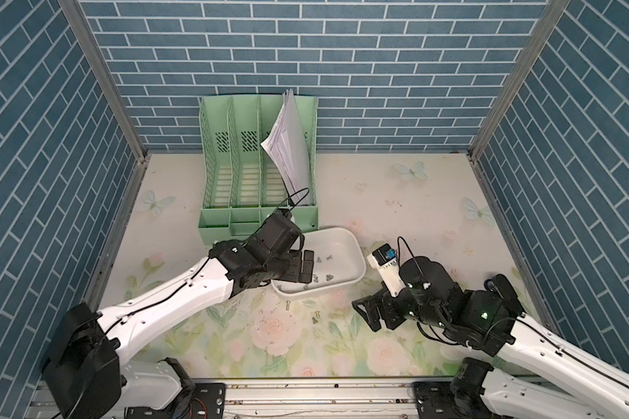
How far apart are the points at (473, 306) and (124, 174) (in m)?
1.07
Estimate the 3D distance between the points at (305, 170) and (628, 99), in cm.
76.2
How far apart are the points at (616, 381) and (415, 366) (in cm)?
41.4
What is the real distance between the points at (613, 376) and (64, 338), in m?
0.69
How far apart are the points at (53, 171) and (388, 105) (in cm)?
93.5
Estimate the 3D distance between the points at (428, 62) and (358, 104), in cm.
23.0
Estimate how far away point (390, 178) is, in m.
1.17
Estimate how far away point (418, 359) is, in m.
0.81
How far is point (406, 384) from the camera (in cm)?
78.9
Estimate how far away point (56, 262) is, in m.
0.83
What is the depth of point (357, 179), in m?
1.16
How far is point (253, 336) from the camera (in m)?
0.84
